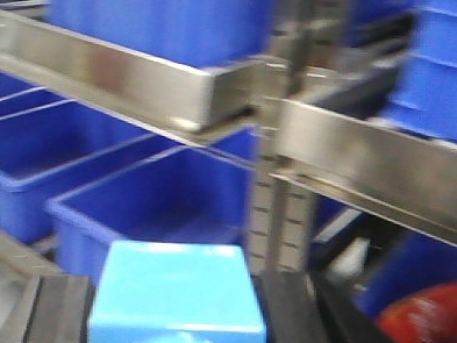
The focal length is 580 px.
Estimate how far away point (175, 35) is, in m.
0.781
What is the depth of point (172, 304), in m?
0.103
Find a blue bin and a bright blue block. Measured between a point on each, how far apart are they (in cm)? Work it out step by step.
Blue bin: pixel (7, 164), depth ≈ 161.8 cm
Bright blue block: pixel (161, 288), depth ≈ 10.7 cm
Offset across the image ≈ 44.6 cm
Depth offset = 161.8 - 10.7 = 151.1 cm
Straight-line distance = sqrt(offset across the image^2 + depth offset^2) = sqrt(44.6^2 + 151.1^2) = 157.5 cm
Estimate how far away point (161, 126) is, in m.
0.825
